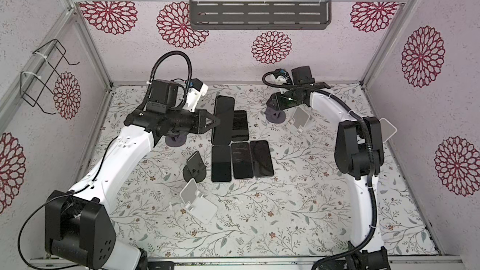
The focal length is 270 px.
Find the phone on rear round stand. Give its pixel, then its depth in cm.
(261, 151), 101.4 cm
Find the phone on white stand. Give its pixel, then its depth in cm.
(237, 119), 110.3 cm
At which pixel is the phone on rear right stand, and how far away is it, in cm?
(240, 152), 100.7 cm
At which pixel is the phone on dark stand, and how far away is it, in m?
(221, 153), 0.997 m
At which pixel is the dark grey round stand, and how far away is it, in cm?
(195, 168), 91.2 cm
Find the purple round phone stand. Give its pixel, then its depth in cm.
(175, 141), 100.9 cm
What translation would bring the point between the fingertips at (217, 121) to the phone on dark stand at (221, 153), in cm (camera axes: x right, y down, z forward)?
0.7, 12.7, 19.9
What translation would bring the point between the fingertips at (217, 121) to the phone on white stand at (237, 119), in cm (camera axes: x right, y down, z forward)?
7.3, 0.5, 30.6
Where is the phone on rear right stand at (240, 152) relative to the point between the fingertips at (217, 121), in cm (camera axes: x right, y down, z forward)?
7.8, 12.3, 20.9
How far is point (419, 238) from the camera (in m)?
0.825
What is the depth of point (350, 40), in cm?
112.1
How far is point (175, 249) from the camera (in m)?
0.802
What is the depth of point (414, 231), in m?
0.840
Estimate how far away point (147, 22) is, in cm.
105.2
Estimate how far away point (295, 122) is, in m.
1.072
